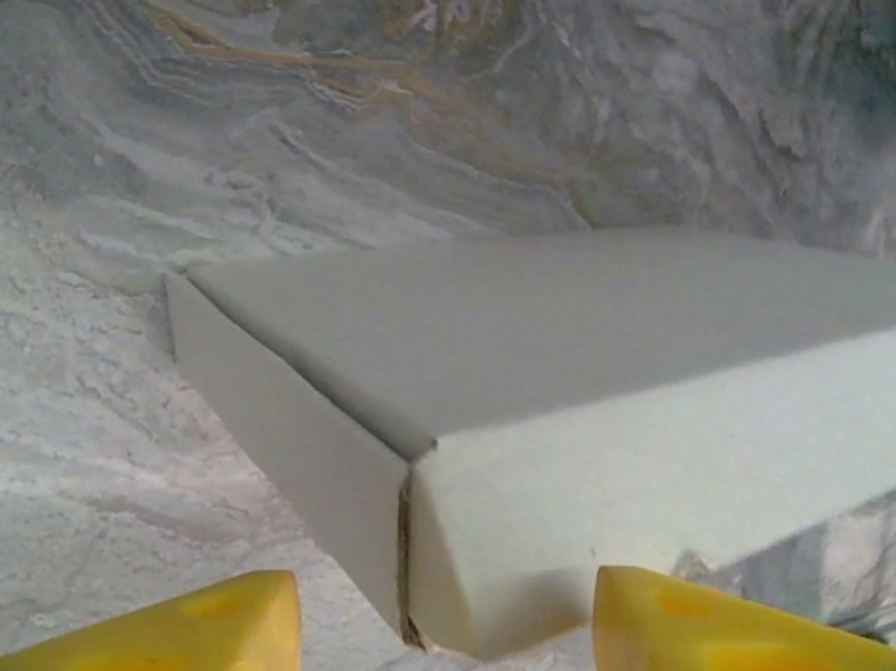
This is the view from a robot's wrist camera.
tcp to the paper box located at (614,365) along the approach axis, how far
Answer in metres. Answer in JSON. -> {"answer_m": 0.044}
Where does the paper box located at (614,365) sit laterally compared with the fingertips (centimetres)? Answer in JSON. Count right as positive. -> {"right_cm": 2.9}
